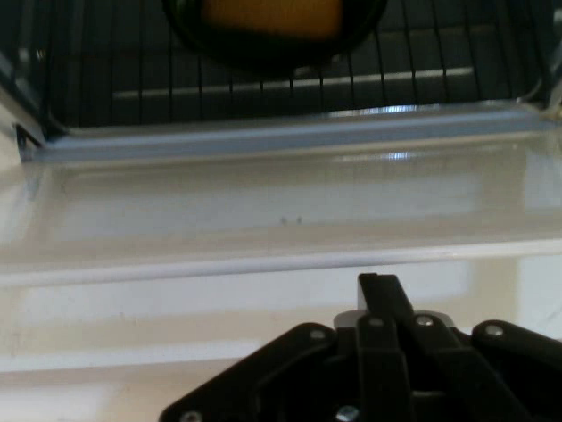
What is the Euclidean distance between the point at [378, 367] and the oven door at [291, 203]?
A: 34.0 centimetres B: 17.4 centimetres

A

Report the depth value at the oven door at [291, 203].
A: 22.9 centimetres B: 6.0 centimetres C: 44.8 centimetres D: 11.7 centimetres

C

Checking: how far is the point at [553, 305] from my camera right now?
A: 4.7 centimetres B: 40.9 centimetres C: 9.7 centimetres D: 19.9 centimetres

B

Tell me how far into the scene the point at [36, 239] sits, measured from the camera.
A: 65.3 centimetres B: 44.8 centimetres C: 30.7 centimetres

B

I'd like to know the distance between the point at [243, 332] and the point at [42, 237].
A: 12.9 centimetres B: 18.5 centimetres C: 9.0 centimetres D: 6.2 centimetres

B

